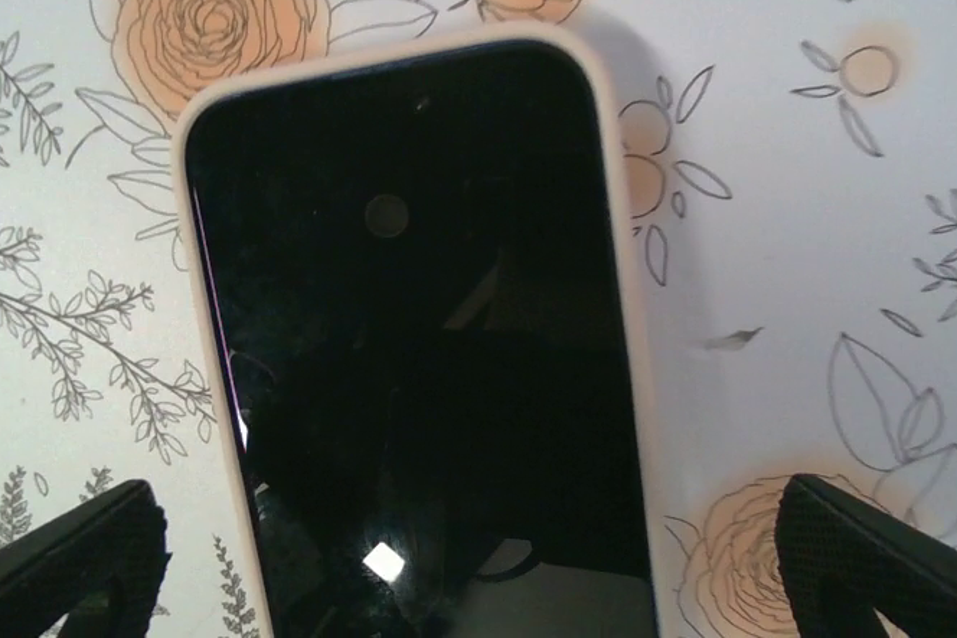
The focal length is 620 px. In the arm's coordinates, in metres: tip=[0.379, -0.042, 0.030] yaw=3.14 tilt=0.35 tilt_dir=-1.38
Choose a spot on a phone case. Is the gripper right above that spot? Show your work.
Phone case: at (555, 36)
Where the gripper would land: (481, 486)
Error right in the picture ≈ 0.013 m
Error up in the picture ≈ 0.073 m
Picture right, in the arm's axes = (cos(yaw), sin(yaw)) = (cos(3.14), sin(3.14)) = (-1.000, 0.002)
Picture up, in the arm's axes = (-sin(yaw), cos(yaw)) = (-0.002, -1.000)
Move = error right × picture right + error up × picture up = 0.013 × (-1.000, 0.002) + 0.073 × (-0.002, -1.000) = (-0.013, -0.073) m
New position = tip + move = (0.379, -0.042) + (-0.013, -0.073) = (0.366, -0.115) m
Length of the move = √((-0.013)² + (-0.073)²) = 0.074 m
Lined up (within 0.02 m)? 0.074 ≥ 0.02, so no
